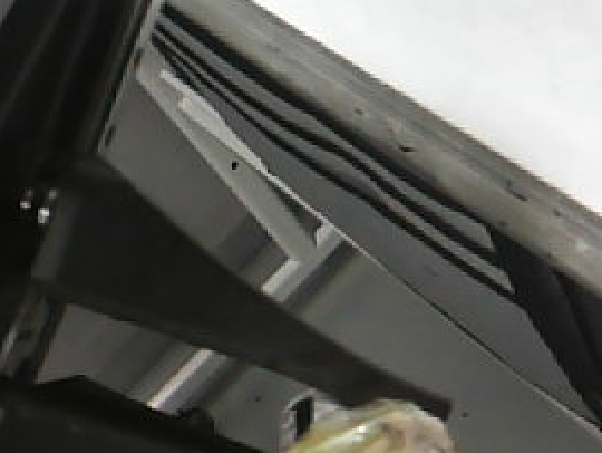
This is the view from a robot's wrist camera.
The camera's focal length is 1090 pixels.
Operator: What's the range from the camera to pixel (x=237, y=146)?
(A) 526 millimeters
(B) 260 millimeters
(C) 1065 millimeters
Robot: C
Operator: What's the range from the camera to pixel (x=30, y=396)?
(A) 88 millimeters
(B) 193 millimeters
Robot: B
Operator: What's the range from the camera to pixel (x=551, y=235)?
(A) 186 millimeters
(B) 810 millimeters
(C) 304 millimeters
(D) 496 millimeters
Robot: C
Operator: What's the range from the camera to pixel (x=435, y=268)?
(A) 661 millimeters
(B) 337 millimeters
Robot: A
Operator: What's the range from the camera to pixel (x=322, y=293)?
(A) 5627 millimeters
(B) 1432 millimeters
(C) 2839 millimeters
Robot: B
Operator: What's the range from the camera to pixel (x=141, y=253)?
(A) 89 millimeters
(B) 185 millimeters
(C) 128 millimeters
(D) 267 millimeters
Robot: B
